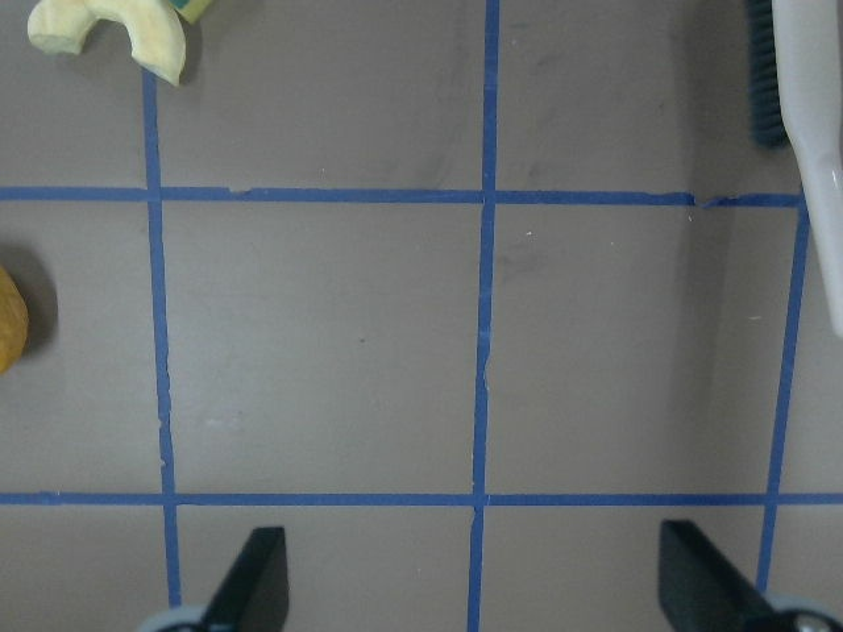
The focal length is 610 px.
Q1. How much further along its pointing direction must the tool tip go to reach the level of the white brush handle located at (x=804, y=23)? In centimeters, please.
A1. 25

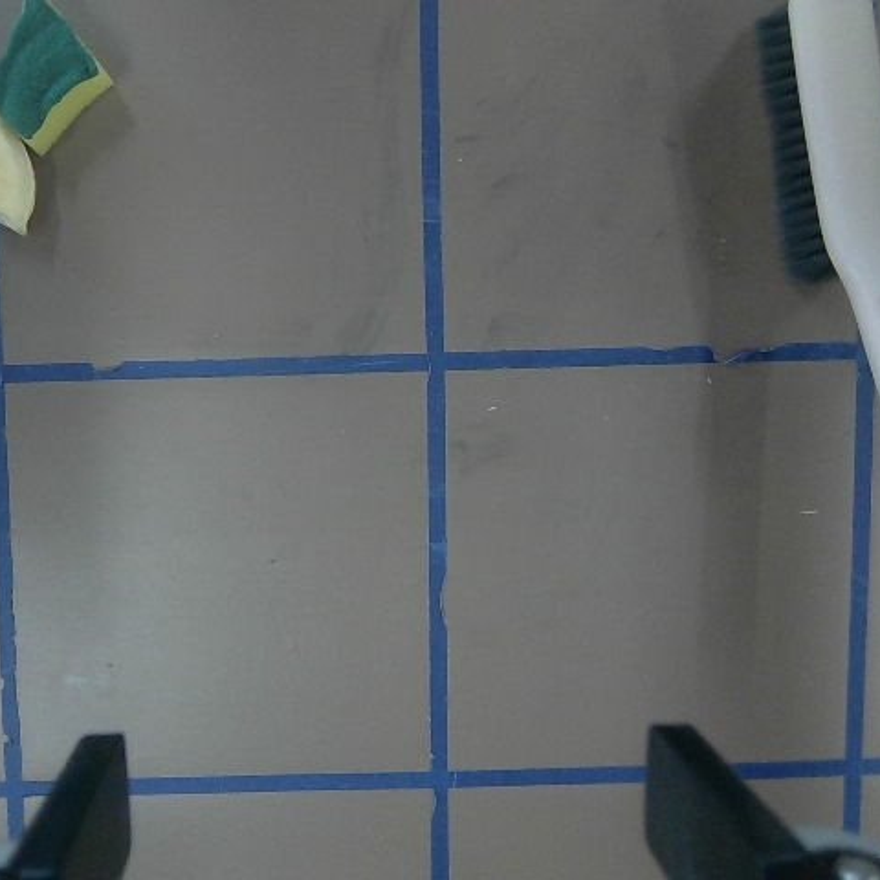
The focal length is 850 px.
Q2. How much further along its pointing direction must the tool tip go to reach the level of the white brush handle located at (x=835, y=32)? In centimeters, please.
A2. 27

